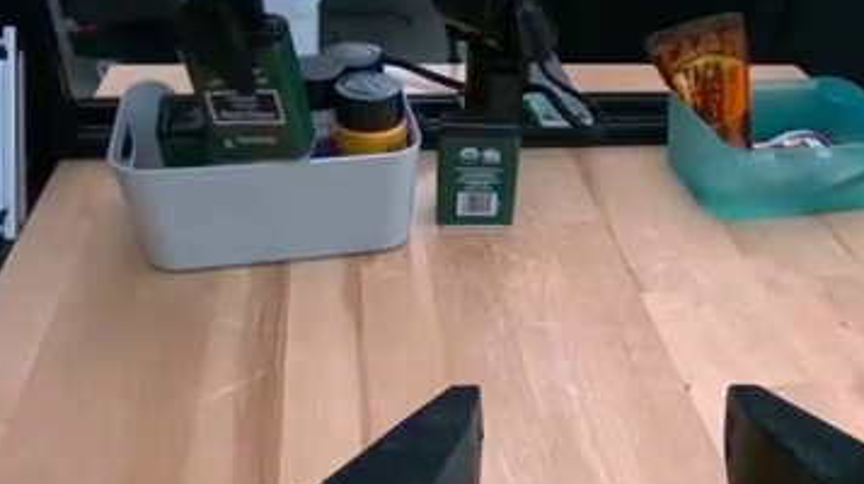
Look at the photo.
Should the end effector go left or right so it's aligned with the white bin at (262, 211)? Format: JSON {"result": "left"}
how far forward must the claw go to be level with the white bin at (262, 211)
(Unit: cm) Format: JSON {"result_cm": 38.9}
